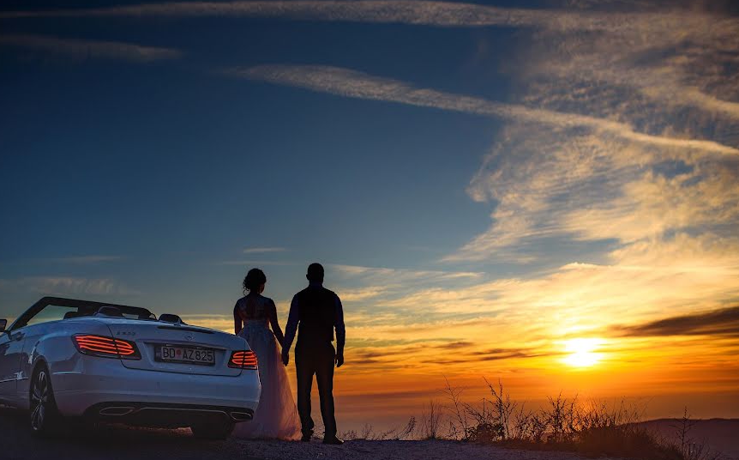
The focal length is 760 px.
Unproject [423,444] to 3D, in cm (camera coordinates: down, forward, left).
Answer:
(300, 1054, -75)

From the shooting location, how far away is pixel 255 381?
27.1 feet

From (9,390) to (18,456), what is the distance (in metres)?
2.26

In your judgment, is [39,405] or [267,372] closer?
[39,405]

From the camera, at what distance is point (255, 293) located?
1051 centimetres

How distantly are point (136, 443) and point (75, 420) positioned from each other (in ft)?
2.98

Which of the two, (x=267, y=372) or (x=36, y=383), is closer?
(x=36, y=383)

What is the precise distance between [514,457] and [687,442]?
7.60 feet

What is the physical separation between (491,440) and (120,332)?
19.2ft

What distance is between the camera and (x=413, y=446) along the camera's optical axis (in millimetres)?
10273

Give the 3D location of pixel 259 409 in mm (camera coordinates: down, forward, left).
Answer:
(2447, 10306, 1500)

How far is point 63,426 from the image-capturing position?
7737mm

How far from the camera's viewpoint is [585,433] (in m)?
10.2

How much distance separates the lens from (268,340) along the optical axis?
10462mm

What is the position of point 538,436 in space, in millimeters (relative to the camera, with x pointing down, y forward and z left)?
(2877, 10525, -2361)

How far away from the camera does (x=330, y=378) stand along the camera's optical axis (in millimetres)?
9814

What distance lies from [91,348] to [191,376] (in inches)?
39.8

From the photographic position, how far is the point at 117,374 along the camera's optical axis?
7.28 meters

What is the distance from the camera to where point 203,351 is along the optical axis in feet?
26.0

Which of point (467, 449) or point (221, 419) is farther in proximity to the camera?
point (467, 449)

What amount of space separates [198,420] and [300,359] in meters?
2.17
